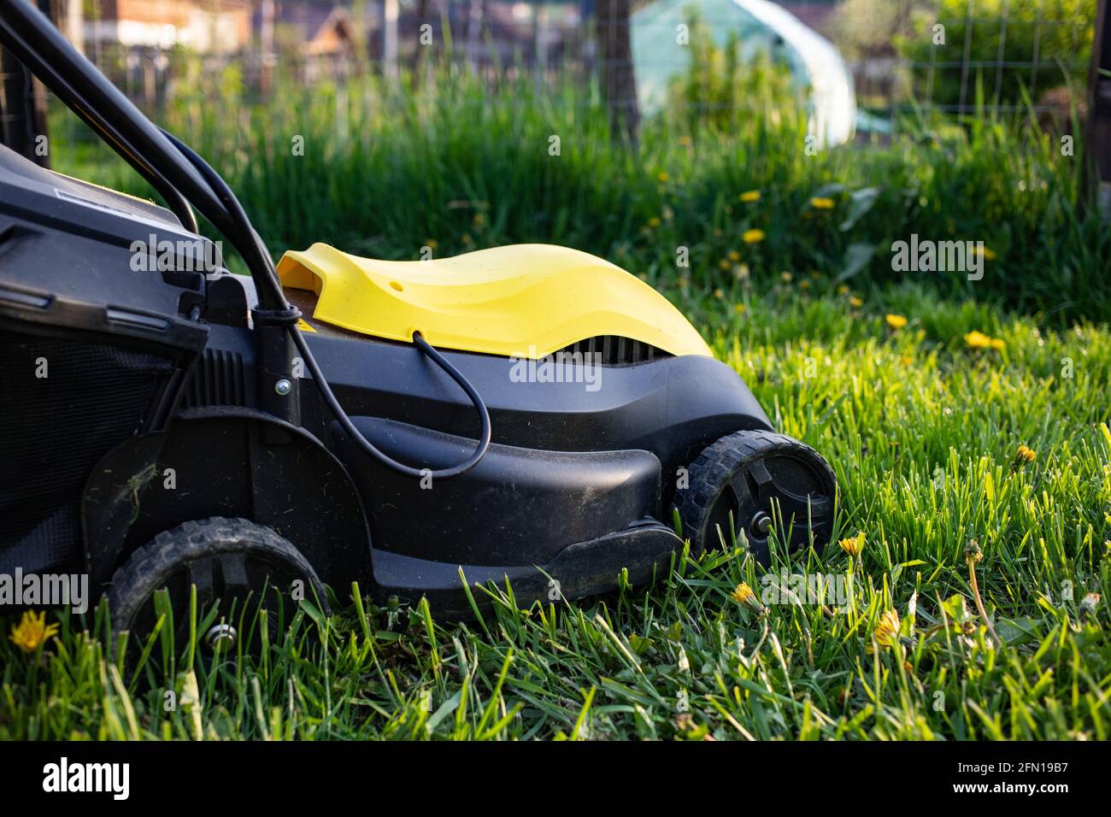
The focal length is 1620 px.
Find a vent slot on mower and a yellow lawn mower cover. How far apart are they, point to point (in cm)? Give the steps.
Vent slot on mower: at (614, 350), depth: about 132.9 cm
Yellow lawn mower cover: at (491, 300), depth: about 127.1 cm
Offset in the image plane: about 10.6 cm
Depth offset = 132.9 - 127.1 = 5.8 cm
Distance = sqrt(offset in the image plane^2 + depth offset^2) = sqrt(10.6^2 + 5.8^2) = 12.1 cm
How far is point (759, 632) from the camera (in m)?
1.244
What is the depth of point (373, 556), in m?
1.221
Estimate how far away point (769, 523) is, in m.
1.354
